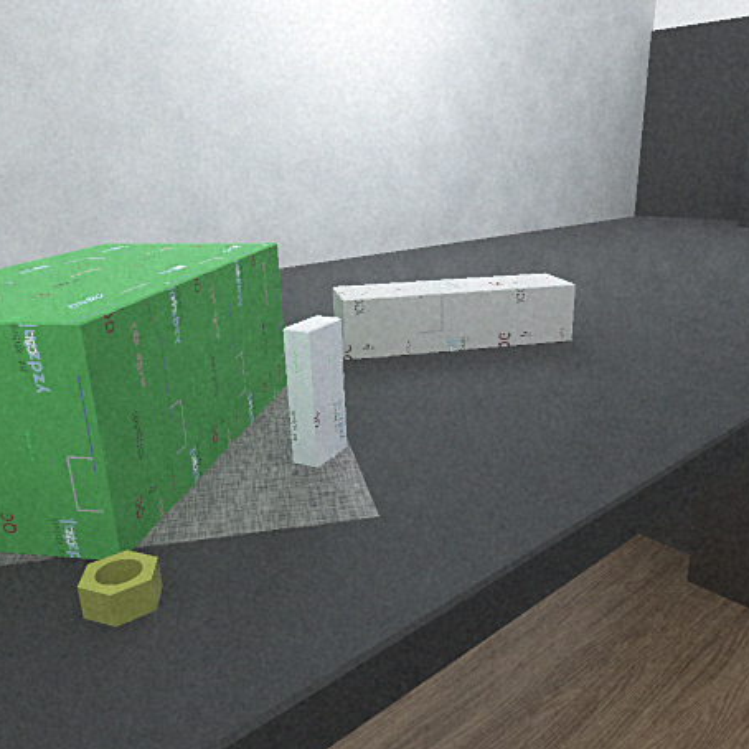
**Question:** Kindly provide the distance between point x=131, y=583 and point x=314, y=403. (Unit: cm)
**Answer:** 13.4 cm

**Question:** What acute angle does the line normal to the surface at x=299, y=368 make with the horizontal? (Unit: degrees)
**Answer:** 0 degrees

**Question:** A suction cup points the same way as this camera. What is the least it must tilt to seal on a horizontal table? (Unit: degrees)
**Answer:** 72 degrees

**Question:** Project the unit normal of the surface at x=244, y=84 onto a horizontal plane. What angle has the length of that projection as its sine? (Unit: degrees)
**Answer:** 90 degrees

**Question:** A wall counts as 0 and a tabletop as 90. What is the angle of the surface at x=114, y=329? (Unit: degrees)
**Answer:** 0 degrees

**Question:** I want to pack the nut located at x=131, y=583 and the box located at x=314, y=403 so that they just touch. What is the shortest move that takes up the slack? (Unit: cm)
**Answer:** 11.4 cm

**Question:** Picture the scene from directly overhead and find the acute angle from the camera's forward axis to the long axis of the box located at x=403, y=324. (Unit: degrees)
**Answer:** 79 degrees

